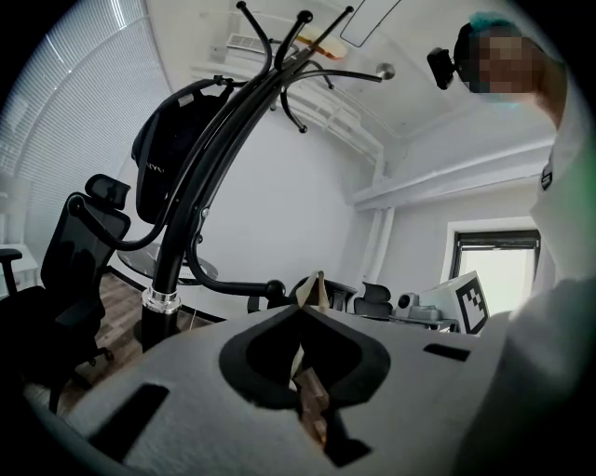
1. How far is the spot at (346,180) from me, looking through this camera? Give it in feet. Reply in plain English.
That's 6.2 feet.
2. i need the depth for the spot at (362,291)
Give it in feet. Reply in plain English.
It's about 3.5 feet away.
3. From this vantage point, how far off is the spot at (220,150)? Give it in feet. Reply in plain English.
Somewhere near 0.5 feet.
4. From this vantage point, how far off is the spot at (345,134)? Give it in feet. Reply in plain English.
It's about 5.1 feet away.
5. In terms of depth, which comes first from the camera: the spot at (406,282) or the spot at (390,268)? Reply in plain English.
The spot at (406,282), I think.
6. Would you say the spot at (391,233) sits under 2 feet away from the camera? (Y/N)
N.
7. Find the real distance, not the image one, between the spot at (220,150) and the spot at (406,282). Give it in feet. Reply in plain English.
Straight line: 5.3 feet.
